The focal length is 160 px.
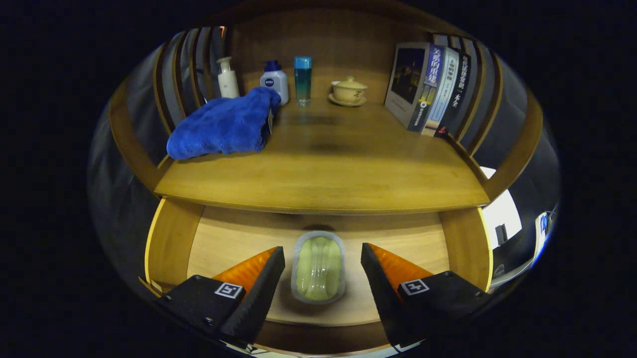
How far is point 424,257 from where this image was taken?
22.7 centimetres

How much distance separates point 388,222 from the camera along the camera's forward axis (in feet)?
0.918

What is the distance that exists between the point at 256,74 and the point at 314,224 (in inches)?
17.51

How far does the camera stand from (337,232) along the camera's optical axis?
10.54 inches

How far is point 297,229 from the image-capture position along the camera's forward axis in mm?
269

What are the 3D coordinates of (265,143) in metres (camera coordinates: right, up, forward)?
(-0.086, 0.071, 0.224)

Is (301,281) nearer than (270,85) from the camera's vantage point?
Yes

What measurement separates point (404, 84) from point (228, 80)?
0.391 metres

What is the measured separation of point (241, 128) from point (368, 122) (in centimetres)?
23.1

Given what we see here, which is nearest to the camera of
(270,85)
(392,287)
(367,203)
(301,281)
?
(392,287)

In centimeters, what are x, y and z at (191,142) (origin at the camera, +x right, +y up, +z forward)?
(-17.8, 6.7, 15.8)

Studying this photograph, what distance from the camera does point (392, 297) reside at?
63mm

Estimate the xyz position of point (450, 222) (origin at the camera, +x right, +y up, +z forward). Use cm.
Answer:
(25.0, -8.3, 23.9)

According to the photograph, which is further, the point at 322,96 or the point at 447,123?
the point at 322,96

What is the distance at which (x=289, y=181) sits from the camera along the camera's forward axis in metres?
0.178

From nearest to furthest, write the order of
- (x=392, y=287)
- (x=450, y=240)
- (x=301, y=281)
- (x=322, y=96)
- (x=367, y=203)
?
(x=392, y=287) < (x=367, y=203) < (x=301, y=281) < (x=450, y=240) < (x=322, y=96)

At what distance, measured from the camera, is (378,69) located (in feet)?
0.962

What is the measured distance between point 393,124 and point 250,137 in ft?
0.895

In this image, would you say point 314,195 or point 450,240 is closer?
point 314,195

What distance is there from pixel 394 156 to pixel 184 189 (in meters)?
0.303

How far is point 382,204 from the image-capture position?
6.32 inches

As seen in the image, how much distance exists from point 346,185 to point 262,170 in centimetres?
10.2

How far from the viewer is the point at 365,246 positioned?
5.59 inches
